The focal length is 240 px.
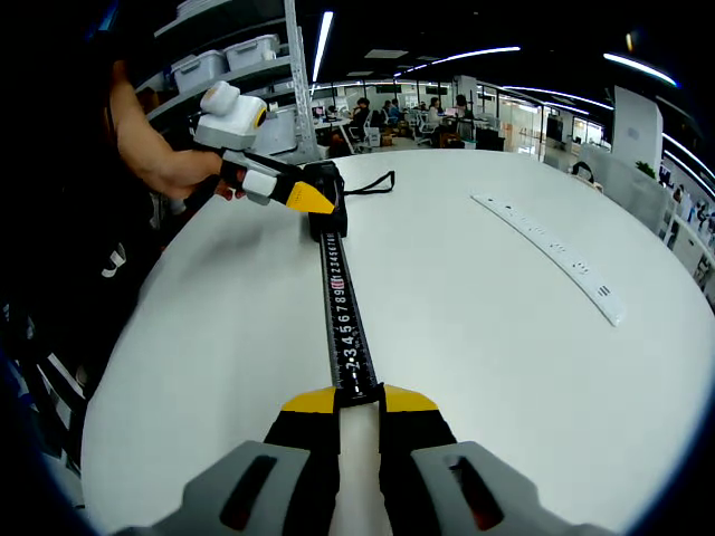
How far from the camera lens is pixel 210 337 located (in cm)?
17.4

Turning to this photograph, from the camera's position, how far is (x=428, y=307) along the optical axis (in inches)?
7.16

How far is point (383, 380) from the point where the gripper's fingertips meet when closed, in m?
0.02

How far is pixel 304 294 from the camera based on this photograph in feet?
0.68

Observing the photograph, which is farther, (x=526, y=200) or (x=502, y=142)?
(x=502, y=142)

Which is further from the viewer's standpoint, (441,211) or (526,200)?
(526,200)

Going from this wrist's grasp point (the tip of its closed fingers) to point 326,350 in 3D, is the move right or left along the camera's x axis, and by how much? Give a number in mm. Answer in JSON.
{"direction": "left", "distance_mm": 29}

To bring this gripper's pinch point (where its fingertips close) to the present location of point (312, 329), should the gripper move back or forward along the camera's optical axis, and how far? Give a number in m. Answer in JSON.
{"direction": "forward", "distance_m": 0.050}

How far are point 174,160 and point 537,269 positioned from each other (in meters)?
0.41

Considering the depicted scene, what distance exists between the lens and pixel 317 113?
390.2 centimetres

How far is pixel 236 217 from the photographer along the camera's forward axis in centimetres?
38.7

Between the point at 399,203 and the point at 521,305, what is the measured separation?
0.757ft

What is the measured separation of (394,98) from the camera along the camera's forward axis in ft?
15.87

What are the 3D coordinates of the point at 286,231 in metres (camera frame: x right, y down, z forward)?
(-0.102, -0.059, 0.308)

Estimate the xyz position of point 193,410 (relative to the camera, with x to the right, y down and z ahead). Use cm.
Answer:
(-12.3, 10.0, 11.9)

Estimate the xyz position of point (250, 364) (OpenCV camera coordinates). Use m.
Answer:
(-0.082, 0.067, 0.153)

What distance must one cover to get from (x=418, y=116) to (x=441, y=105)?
1097 millimetres

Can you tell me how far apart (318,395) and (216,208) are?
1.756ft

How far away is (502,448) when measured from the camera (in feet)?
0.29

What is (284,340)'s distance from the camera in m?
0.17

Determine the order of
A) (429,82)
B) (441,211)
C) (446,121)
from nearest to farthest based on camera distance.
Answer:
(441,211), (446,121), (429,82)

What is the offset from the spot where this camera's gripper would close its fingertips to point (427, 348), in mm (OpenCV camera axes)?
(41, -11, 27)

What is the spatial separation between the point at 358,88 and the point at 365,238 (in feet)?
21.56

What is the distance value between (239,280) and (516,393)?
270mm

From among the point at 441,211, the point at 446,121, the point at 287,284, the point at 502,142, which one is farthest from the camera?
the point at 446,121

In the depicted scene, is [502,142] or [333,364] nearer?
[333,364]

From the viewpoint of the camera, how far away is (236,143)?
0.19 meters
